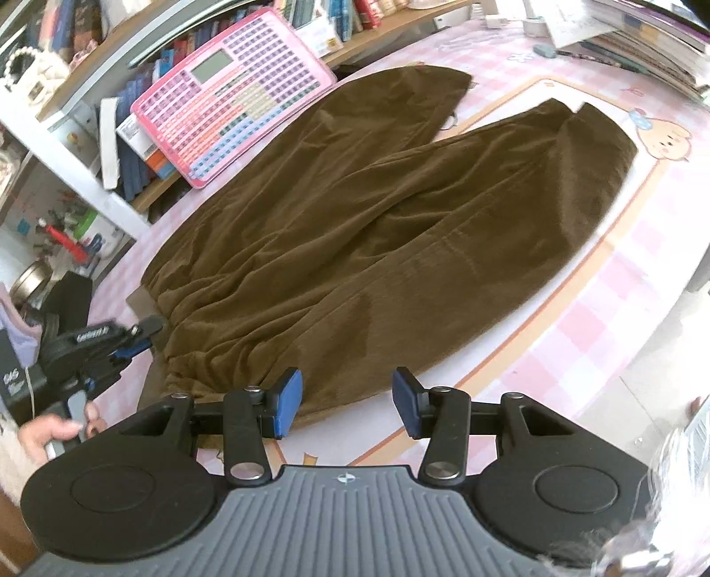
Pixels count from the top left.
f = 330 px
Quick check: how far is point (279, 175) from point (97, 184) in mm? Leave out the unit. 369
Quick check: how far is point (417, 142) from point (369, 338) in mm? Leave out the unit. 223
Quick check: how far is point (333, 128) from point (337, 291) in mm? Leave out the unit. 254
